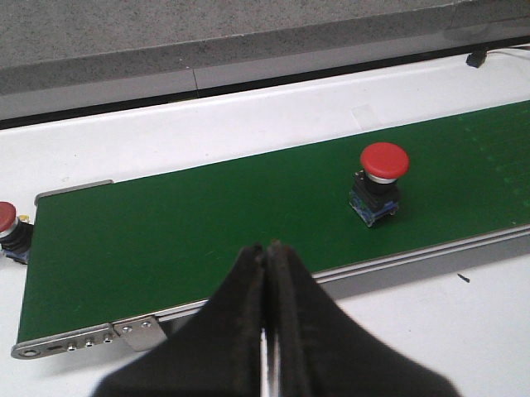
Let's figure out how wide the large red button seen at [383, 159] is. Report lengths in cm. Format: JSON
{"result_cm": 3.7}
distance camera the large red button seen at [383, 159]
Report lengths in cm. Format: JSON
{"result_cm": 33.0}
